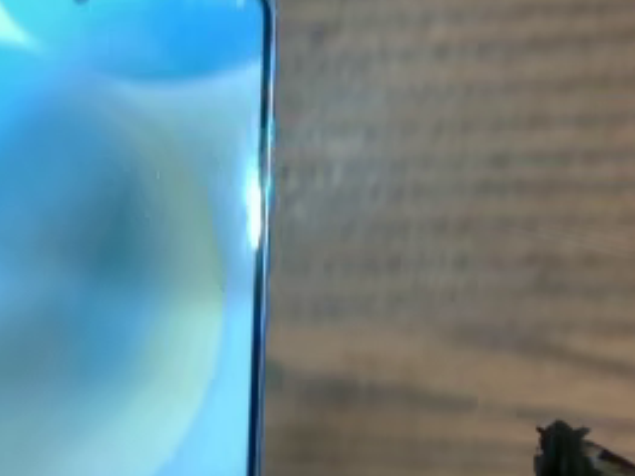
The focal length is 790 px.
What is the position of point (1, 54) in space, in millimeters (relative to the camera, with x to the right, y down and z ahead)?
(-61, -36, 143)

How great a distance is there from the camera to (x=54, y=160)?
0.145m

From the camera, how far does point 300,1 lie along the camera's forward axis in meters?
0.162

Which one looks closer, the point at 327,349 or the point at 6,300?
the point at 6,300

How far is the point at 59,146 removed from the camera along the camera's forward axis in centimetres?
14.5

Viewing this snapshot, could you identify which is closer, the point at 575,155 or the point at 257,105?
the point at 257,105

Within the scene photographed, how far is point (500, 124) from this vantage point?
17.0 centimetres

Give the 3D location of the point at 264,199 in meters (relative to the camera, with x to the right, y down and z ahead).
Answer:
(-0.011, -0.008, 0.154)

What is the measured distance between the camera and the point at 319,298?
164 mm

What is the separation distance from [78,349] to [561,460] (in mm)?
88

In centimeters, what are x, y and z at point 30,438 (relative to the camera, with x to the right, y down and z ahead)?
(-5.5, 3.9, 14.5)

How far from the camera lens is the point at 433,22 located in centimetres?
16.7

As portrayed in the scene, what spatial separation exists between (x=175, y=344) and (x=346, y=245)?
0.041m

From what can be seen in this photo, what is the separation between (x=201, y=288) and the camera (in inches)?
5.95

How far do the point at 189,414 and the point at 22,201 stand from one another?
0.171 ft

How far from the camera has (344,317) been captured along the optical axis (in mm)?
165

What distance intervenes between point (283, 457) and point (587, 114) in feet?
0.309

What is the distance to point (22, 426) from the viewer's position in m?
0.145

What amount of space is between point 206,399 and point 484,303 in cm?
6.0

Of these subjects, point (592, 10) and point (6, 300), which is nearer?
point (6, 300)

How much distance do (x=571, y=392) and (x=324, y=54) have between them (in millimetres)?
85
